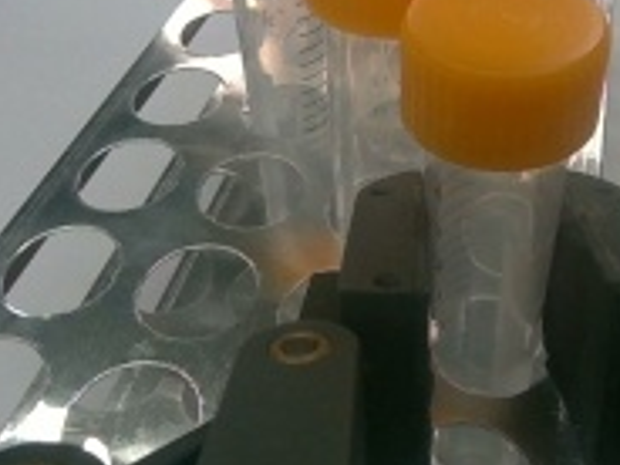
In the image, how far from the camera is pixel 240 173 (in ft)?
0.46

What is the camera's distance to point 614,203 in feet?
0.28

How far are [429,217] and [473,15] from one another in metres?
0.02

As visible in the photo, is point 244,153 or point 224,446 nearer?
point 224,446

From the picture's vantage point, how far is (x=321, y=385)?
0.222 ft

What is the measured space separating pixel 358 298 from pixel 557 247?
28mm

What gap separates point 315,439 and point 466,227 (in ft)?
0.09

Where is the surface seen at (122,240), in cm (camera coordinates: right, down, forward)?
(-3.1, 0.2, 13.2)

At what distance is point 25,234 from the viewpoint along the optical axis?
135 mm

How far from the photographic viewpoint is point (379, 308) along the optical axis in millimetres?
75

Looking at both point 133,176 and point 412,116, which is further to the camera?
point 133,176

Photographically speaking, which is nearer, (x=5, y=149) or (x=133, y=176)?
(x=133, y=176)

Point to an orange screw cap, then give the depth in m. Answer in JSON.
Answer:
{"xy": [497, 160], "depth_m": 0.064}

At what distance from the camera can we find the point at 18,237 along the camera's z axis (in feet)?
0.44

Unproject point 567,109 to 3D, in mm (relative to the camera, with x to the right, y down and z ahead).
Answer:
(22, -11, 61)

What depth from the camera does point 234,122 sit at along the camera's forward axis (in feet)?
0.49

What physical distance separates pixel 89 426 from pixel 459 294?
0.187 feet

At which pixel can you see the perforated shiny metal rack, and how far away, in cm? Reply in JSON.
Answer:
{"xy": [62, 328], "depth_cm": 12.0}

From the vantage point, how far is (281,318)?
0.12 metres
